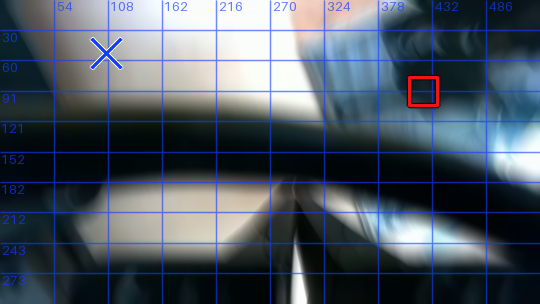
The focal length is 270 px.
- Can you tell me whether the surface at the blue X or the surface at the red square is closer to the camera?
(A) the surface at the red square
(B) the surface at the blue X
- B
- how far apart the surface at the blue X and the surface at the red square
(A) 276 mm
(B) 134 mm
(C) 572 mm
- B
